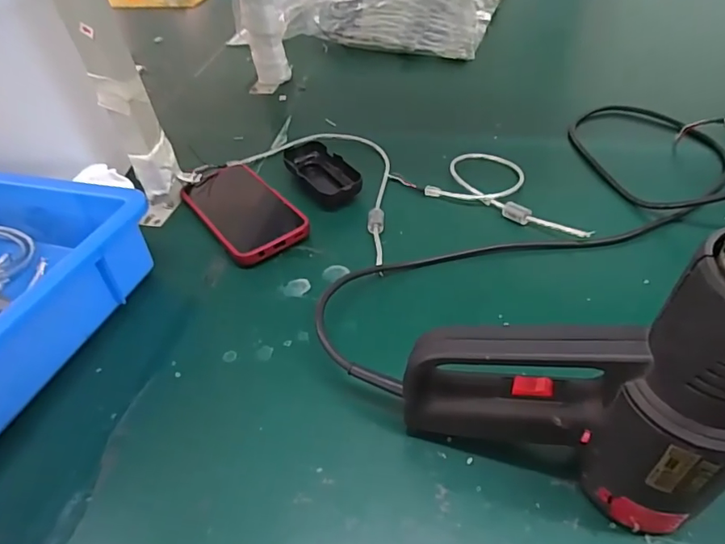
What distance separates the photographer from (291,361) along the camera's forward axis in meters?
0.39

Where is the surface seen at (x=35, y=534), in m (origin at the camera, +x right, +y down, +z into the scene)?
(-0.209, 0.167, 0.313)

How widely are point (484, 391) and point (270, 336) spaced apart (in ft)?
0.62

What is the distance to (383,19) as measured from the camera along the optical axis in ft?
2.64

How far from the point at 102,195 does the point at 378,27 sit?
22.06 inches

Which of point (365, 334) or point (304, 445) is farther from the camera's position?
point (365, 334)

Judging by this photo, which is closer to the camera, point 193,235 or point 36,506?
point 36,506

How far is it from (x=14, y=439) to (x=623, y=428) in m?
0.40

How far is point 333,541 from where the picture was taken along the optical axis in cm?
29.6

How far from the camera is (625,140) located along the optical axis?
599 mm

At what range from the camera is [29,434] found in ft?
1.17

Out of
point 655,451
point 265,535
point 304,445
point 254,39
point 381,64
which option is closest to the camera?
point 655,451

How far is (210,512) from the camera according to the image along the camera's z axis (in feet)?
1.02

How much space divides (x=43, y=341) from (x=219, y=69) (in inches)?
24.65

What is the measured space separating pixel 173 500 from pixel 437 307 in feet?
0.83

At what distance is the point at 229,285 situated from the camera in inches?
18.18

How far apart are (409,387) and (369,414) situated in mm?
65

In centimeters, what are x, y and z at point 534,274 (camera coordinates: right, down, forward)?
(15.5, 0.2, 44.5)

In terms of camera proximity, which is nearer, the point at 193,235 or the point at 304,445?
the point at 304,445

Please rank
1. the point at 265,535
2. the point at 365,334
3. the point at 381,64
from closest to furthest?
the point at 265,535 < the point at 365,334 < the point at 381,64

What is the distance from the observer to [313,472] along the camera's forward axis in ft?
1.08

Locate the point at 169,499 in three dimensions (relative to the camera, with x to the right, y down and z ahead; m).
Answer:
(-0.125, 0.148, 0.319)

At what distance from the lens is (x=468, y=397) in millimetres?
304
